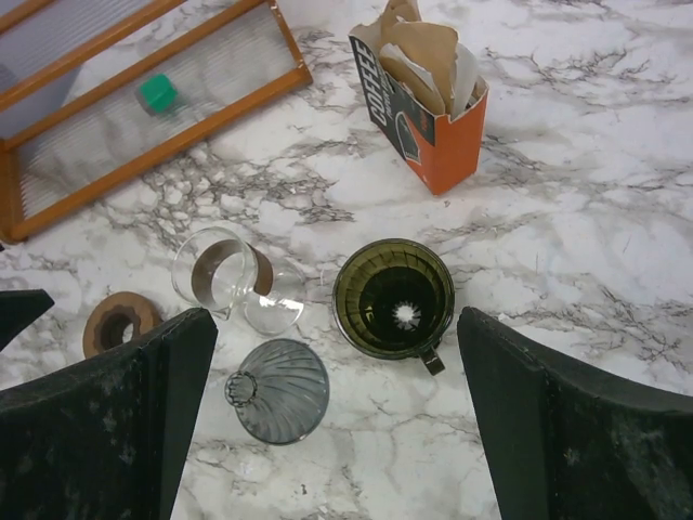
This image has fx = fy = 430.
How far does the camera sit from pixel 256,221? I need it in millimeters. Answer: 522
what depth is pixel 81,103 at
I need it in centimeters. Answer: 64.9
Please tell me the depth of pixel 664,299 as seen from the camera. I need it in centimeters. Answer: 38.2
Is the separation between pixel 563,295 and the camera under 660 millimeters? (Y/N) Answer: Y.
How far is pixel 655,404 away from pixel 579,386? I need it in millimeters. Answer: 14
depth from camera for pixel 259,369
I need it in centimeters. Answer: 46.5
